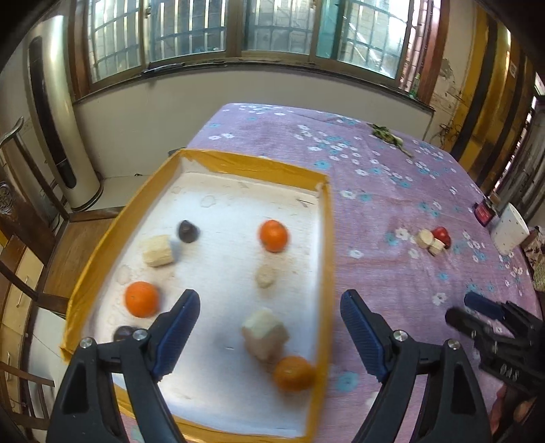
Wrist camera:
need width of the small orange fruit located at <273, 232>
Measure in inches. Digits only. 1.2
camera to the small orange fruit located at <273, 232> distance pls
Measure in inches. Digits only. 8.5
